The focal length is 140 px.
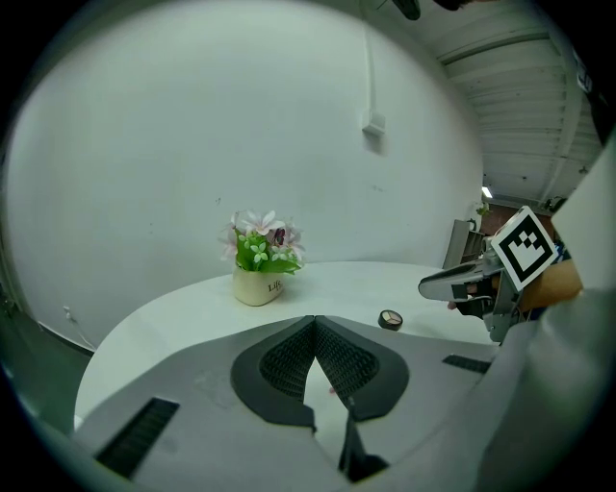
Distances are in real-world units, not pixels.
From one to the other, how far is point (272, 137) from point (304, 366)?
0.523 metres

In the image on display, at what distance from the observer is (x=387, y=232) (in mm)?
627

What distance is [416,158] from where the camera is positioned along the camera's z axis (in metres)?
0.572

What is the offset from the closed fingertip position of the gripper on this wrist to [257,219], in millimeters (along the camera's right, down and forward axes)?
(-95, -98, 124)

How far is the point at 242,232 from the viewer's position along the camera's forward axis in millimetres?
235

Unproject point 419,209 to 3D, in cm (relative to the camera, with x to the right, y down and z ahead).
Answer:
(59.2, -20.2, 66.6)

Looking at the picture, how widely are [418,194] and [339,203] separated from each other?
494 millimetres

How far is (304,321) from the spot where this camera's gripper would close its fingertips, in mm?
16

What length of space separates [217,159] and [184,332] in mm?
440

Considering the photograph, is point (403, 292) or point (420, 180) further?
point (420, 180)

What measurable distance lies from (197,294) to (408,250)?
930 millimetres

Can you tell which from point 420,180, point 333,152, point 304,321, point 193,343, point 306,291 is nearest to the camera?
point 304,321

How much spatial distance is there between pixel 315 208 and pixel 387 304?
36.6 cm

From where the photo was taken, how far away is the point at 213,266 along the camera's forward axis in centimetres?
42.7

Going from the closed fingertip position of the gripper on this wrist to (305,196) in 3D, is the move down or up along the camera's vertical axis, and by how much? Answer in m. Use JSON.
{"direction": "up", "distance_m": 0.218}

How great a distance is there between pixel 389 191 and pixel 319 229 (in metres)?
0.368

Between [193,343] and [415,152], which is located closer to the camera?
[193,343]

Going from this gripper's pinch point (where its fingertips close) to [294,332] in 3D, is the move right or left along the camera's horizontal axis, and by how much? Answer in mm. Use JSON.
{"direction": "left", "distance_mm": 18}

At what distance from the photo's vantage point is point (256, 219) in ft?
0.762

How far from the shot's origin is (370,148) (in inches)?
19.09

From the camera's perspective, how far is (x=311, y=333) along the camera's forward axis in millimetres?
96

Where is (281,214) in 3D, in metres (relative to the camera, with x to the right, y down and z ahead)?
(-0.091, -0.102, 0.458)

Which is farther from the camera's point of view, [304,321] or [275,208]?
[275,208]

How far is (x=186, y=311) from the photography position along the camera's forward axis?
0.744 feet

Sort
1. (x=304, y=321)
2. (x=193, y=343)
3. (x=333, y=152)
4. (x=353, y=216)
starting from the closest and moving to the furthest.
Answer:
1. (x=304, y=321)
2. (x=193, y=343)
3. (x=333, y=152)
4. (x=353, y=216)

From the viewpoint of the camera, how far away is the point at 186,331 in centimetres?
18.6

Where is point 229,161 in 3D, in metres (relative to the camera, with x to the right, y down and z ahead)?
(-0.235, -0.249, 0.361)
